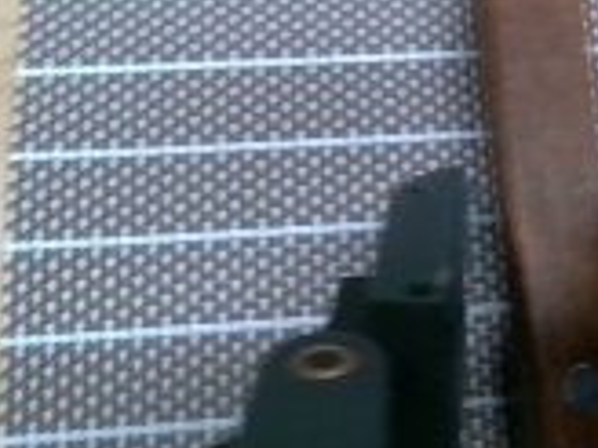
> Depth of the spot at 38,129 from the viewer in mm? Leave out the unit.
124
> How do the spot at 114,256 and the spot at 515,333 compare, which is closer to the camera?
spot at 515,333
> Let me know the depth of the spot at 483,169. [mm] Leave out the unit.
109
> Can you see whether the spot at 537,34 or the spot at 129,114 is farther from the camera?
spot at 129,114
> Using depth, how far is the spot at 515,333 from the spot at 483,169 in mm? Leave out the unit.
28
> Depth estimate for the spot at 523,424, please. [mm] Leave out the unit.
94
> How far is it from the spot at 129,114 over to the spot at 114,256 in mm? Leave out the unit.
21
